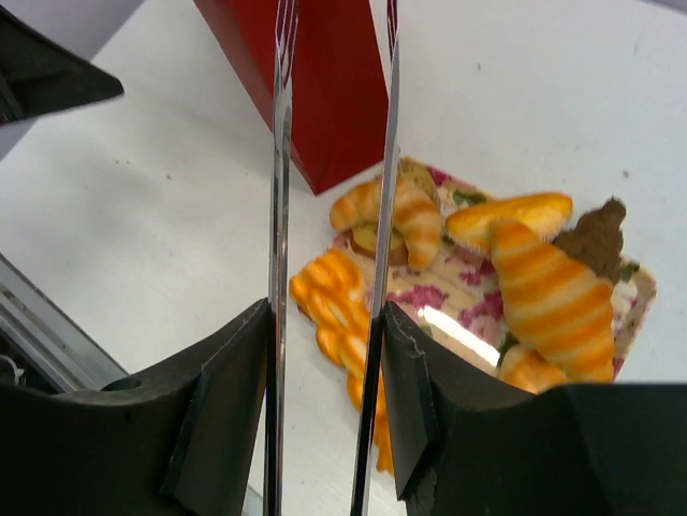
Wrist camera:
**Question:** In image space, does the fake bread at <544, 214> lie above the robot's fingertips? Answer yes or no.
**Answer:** Yes

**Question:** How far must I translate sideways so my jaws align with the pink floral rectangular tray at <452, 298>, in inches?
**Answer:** Right by 4.5 in

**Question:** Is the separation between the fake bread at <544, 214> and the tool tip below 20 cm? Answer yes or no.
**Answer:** No

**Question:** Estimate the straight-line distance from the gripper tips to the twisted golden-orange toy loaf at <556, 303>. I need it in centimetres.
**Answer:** 24.0 cm

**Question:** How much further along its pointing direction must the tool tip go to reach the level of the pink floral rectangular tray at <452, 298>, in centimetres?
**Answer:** 16.2 cm

